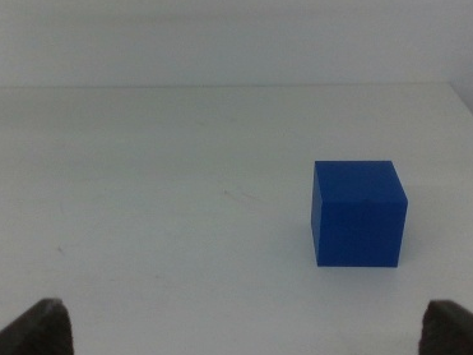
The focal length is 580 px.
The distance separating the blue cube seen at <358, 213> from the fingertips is 246 mm.
